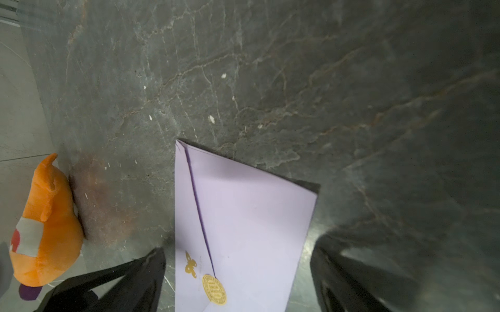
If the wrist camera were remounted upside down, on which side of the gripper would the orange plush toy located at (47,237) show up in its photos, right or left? Right.
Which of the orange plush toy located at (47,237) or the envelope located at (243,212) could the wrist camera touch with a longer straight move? The orange plush toy.
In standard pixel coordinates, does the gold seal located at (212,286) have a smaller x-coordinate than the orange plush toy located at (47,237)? No.
